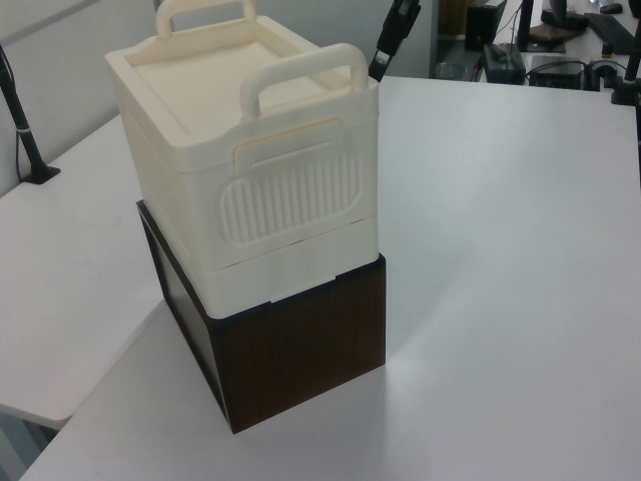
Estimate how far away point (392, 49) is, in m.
0.78
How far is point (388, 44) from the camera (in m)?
0.78
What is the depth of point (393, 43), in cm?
77.7
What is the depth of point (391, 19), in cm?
74.5
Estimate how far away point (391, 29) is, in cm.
75.6
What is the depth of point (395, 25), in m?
0.76
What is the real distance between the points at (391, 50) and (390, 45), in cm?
1.5
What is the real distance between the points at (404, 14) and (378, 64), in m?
0.08
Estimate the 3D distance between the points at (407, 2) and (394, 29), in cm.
3.5
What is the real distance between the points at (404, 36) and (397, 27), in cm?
3.3
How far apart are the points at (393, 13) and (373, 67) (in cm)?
8.5
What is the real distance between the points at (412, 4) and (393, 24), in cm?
3.2
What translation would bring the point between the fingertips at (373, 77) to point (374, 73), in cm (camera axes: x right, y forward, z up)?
0.0, -1.4, 0.2
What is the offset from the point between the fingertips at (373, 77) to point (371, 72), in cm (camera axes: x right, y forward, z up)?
-0.4, -1.3, 0.3
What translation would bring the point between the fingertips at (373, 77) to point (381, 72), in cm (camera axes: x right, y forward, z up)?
1.0, -1.0, 0.4
